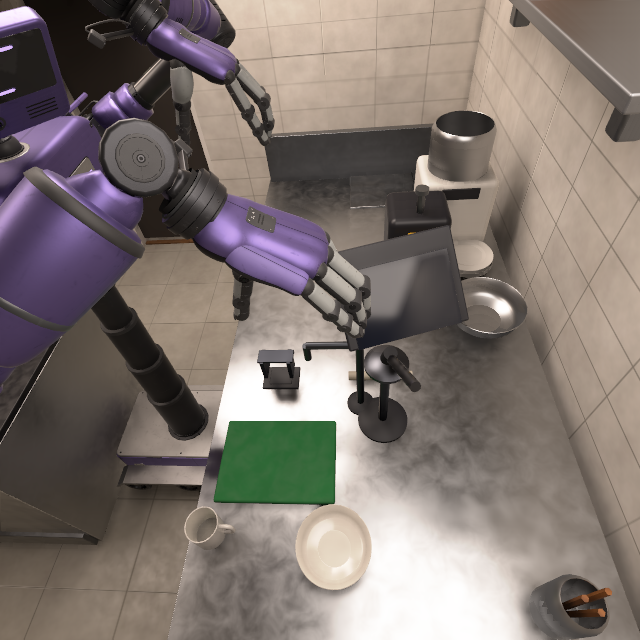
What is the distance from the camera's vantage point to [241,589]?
1063mm

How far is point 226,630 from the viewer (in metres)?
1.01

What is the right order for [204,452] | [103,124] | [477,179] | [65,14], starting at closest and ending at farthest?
[103,124] → [477,179] → [204,452] → [65,14]

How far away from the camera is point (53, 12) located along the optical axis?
2.31m

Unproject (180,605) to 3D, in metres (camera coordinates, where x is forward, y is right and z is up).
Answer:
(1.051, -0.359, -0.735)

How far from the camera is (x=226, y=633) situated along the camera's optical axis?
1.00 meters

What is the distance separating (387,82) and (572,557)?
2.48 metres

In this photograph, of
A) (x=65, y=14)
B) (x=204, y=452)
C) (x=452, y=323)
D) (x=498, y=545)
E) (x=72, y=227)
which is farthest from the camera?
(x=65, y=14)

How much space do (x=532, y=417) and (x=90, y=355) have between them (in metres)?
1.90

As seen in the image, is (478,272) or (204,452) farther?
(204,452)

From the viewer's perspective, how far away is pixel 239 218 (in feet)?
1.71

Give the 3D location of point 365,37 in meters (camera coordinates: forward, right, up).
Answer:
(2.276, 0.254, 1.576)

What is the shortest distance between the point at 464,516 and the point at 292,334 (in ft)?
2.78

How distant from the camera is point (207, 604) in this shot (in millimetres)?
1048

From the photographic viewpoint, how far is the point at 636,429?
3.424ft

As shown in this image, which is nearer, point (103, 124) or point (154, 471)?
point (103, 124)

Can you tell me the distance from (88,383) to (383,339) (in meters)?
1.68

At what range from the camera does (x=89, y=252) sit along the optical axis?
429 mm

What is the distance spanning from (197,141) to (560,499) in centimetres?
288.2

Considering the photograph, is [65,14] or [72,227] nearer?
[72,227]

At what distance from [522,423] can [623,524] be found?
0.34 m

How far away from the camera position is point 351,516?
112.6cm

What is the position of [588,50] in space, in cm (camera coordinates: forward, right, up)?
(67.9, 44.7, 44.8)
